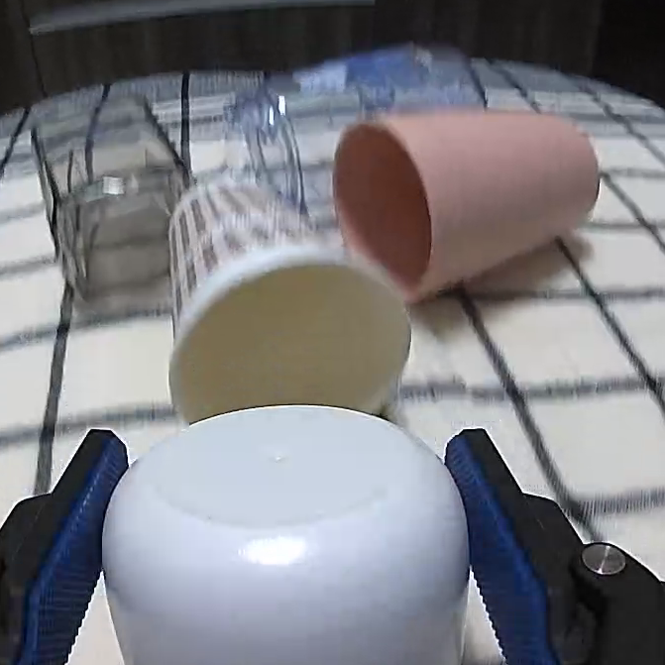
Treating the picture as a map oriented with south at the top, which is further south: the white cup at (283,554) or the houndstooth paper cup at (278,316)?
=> The houndstooth paper cup
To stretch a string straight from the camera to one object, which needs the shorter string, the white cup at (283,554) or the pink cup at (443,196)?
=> The white cup
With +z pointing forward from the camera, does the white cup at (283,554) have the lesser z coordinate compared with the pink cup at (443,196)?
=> Yes
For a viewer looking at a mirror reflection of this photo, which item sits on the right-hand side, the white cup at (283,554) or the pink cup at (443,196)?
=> The white cup
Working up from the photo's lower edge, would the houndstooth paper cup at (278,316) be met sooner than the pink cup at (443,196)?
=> Yes
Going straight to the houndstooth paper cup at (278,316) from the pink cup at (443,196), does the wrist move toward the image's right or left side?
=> Left
